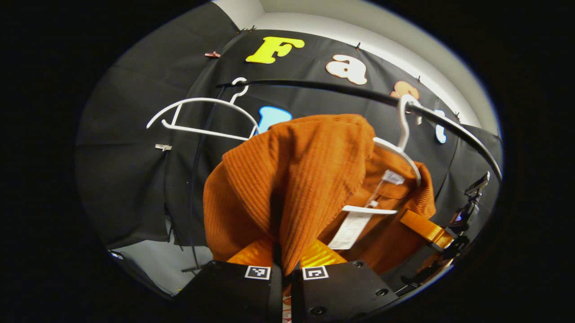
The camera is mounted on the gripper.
sensor-to-surface at <218, 231> distance:
12 cm
camera-to-surface at <338, 246> distance:
17 cm
the surface at <347, 146> distance from viewpoint:
9 cm
camera depth of the surface at <318, 259>:
8 cm
nearest pick (the surface at <349, 155>, the surface at <394, 165>):
The surface at <349, 155>
the surface at <375, 168> depth estimate:
15 cm
